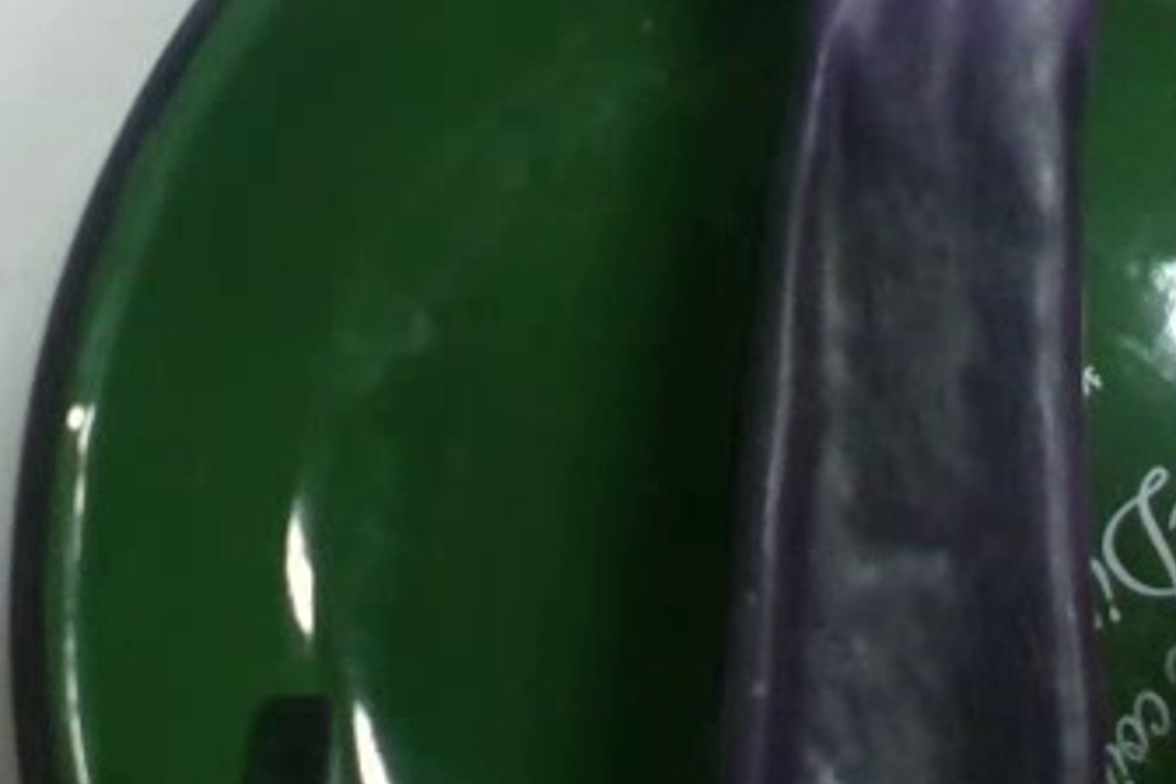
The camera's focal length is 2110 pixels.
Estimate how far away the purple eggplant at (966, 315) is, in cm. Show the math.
Actual size ≈ 3.0 cm
Edges: (766, 312), (1081, 317)
Size in the image = √((1081 - 766)² + (317 - 312)²) = 315 px
Distance from the camera = focal length · actual size / size in the image = 2110 · 3.0 / 315 = 20.1 cm
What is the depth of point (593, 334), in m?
0.240
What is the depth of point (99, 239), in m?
0.218
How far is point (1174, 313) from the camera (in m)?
0.234
